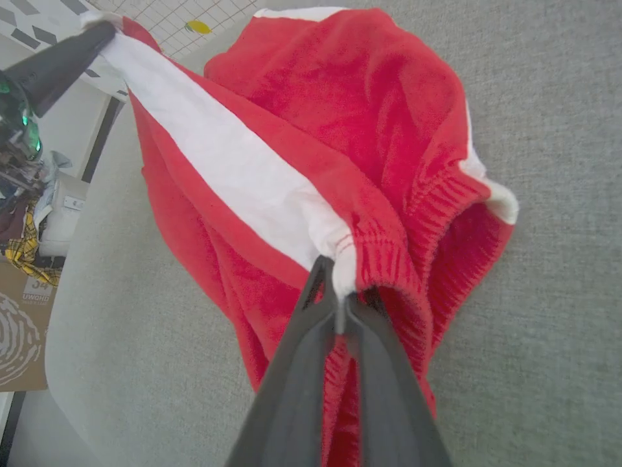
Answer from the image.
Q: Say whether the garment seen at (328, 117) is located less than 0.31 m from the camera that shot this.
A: yes
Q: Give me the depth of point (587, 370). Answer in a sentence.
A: In this image, the depth of point (587, 370) is roughly 0.094 m.
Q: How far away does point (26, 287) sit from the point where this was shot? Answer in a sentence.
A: From the viewpoint of this photo, point (26, 287) is 1.409 m away.
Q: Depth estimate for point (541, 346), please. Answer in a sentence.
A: Looking through the camera, point (541, 346) is about 0.103 m away.
